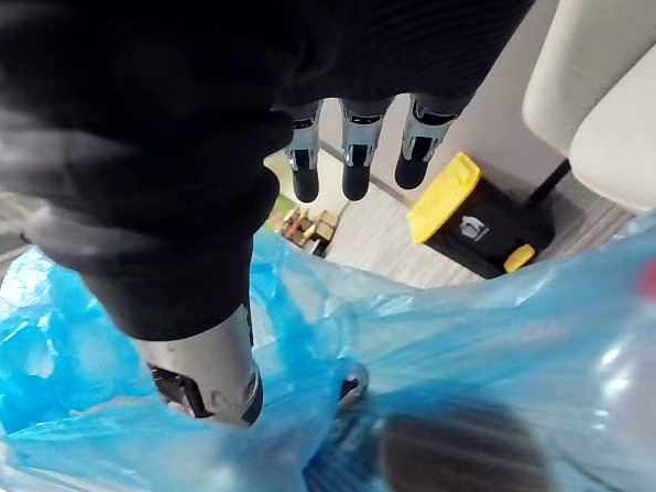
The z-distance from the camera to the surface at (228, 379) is 7 cm.
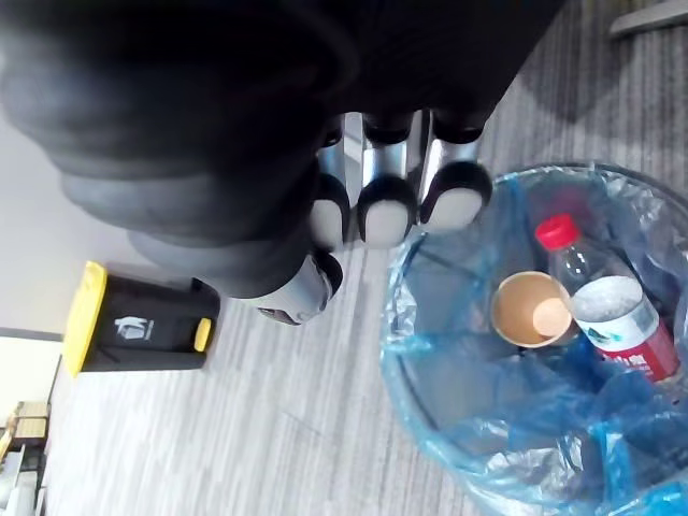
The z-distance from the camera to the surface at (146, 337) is 116 cm.
